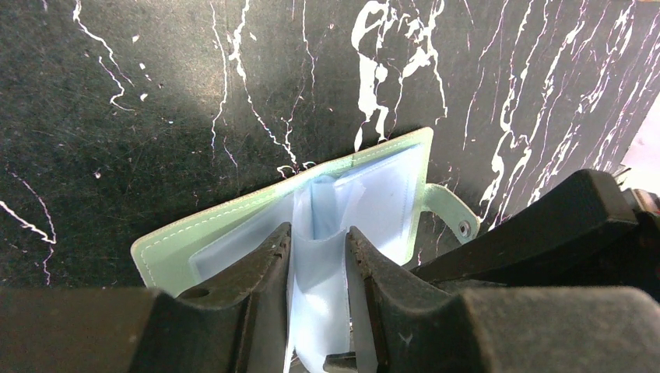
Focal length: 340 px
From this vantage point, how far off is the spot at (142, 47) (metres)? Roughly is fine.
0.10 m
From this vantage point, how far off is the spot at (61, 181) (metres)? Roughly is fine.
0.10 m
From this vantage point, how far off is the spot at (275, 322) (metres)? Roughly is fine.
0.09 m
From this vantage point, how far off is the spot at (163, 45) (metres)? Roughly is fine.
0.10 m
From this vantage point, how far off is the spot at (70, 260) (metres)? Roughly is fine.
0.11 m
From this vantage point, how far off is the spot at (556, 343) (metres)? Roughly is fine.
0.03 m
